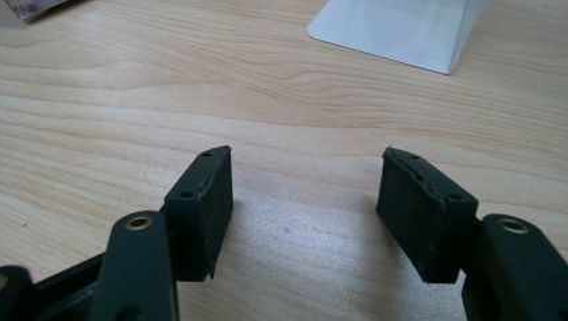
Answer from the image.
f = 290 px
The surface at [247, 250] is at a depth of 97 mm.
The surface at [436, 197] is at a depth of 67 mm.
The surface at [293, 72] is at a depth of 152 mm.
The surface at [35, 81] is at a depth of 146 mm.
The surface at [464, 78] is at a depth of 151 mm.
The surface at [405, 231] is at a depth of 79 mm.
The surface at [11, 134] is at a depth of 125 mm.
